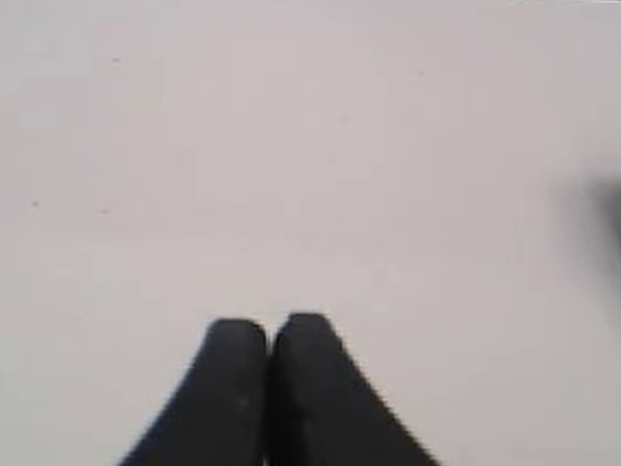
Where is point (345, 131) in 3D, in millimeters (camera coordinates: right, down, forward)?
(17, -50, 524)

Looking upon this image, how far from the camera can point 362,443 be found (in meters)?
0.089

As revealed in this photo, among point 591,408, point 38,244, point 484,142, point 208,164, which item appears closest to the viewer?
point 591,408

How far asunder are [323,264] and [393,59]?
0.629 ft

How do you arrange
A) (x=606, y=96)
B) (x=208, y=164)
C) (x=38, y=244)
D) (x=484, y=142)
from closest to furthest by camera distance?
(x=38, y=244)
(x=208, y=164)
(x=484, y=142)
(x=606, y=96)

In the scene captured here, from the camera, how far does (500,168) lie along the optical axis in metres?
0.511

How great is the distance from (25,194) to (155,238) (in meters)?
0.063

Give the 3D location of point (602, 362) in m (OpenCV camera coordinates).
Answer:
(0.108, 0.047, 0.409)

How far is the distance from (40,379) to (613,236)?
0.828 ft

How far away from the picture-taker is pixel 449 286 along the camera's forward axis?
435 mm

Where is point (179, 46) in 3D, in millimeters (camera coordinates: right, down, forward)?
(-72, -102, 579)

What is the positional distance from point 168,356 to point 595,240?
19.7 cm

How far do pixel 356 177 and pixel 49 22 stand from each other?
0.215 meters

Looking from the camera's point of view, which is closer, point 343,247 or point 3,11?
point 343,247

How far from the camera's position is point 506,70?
591 millimetres

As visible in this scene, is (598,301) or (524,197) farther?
(524,197)

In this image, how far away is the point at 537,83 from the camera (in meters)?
0.583

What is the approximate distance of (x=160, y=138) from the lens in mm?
503

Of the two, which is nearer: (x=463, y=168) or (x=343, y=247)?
(x=343, y=247)

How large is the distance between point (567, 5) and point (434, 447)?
0.393 metres

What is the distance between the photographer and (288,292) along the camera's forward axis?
423 mm

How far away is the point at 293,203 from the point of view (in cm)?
47.1

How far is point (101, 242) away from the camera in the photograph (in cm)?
43.6
